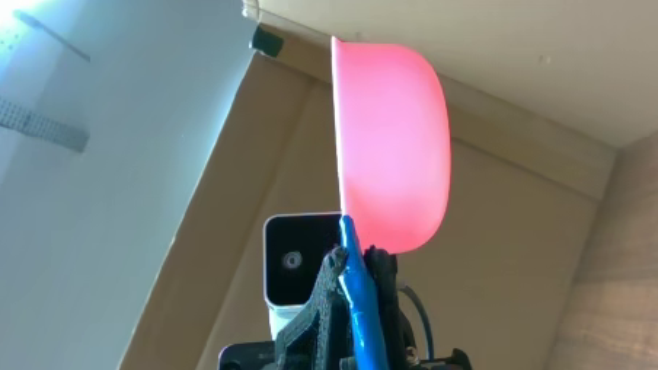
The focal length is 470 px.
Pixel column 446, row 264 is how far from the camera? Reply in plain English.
I'd estimate 0.858 metres.
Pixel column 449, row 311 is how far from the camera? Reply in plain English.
I'd estimate 0.844 metres.
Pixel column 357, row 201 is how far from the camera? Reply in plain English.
I'd estimate 0.127 metres.
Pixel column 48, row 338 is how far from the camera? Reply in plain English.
I'd estimate 2.222 metres.
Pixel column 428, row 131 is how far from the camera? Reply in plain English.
I'd estimate 0.130 metres.
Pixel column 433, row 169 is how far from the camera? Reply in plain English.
I'd estimate 0.128 metres.
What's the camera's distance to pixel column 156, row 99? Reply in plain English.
It's about 2.367 metres away.
